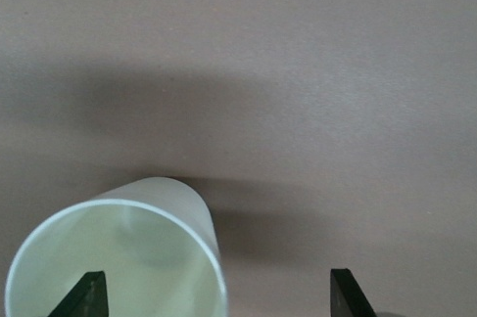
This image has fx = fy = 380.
**Which way is the cup from the gripper, left or right?
Options: right | left**
left

**Camera distance of the cup?
Options: 8.2 inches | 5.0 inches | 21.6 inches | 13.3 inches**
8.2 inches

